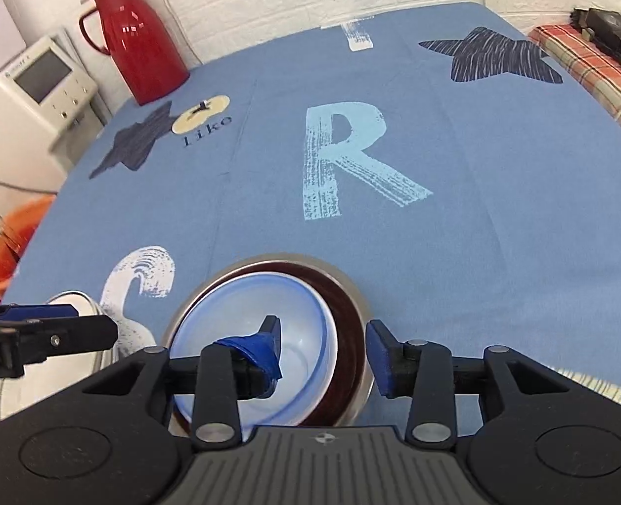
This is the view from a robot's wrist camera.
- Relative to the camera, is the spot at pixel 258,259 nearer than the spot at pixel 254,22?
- yep
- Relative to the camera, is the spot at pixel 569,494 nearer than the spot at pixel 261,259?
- yep
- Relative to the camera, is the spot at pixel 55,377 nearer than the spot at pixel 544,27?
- yep
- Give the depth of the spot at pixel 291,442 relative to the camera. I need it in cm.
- 5.6 cm
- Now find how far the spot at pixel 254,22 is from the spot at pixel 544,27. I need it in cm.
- 67.4 cm
